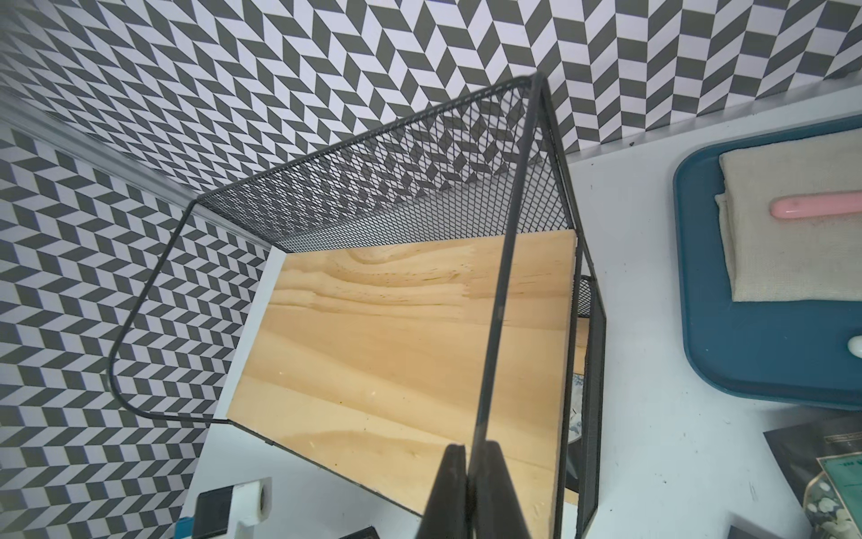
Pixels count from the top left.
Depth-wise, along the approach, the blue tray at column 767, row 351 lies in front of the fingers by 0.133 meters.
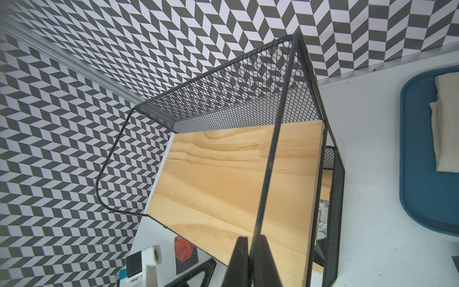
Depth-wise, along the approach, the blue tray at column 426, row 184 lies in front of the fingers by 0.120 meters.
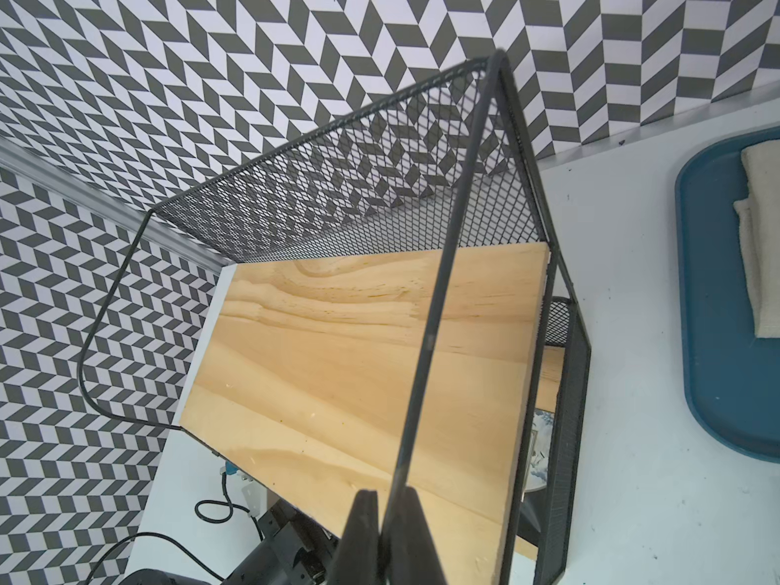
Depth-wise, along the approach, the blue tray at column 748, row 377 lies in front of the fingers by 0.128 meters.
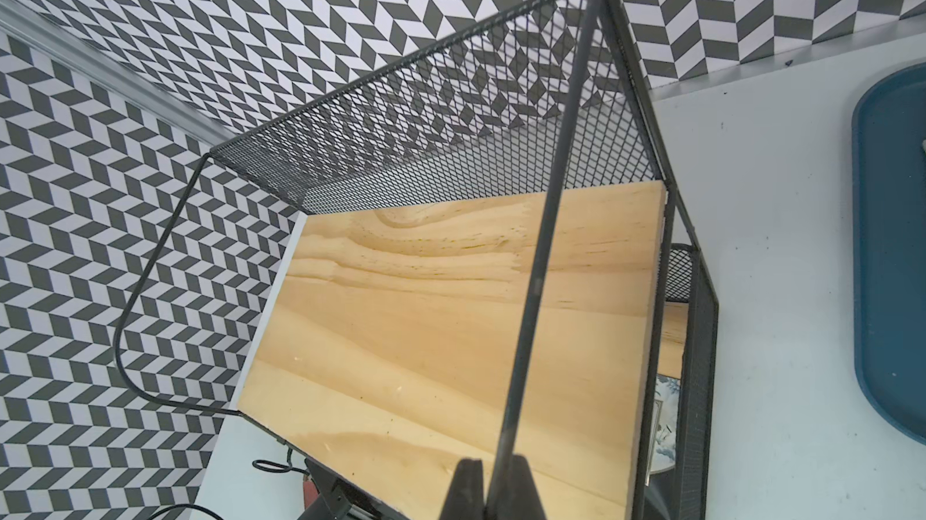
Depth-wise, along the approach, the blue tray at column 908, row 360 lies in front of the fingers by 0.111 meters.
